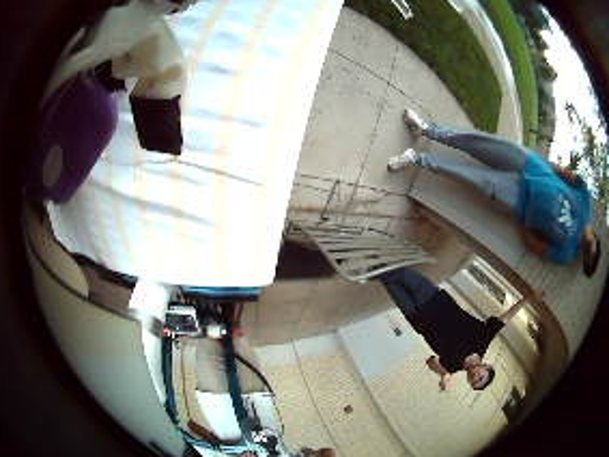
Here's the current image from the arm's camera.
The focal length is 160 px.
- closer one? the point at x=353, y=164 / the point at x=353, y=320
= point at x=353, y=164
- What is the true 3D distance from the point at x=353, y=320 to the point at x=356, y=145 in millimeters? Number only.
= 3103
- How far are the point at x=229, y=322 and the point at x=371, y=149 from each other in millimeters? Number only.
= 1348
- What distance is there between the point at x=209, y=199 and the point at x=353, y=164 in millimeters? Number only.
= 1052
